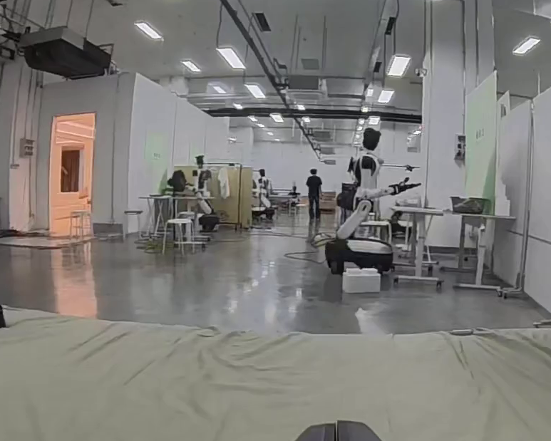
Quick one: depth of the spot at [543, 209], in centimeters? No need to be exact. 265 centimeters
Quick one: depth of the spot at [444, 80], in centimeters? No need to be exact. 555 centimeters
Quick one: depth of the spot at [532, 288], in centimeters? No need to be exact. 281 centimeters
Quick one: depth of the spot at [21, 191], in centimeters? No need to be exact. 675 centimeters
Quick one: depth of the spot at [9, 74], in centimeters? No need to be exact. 650 centimeters
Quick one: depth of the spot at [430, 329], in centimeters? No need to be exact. 243 centimeters
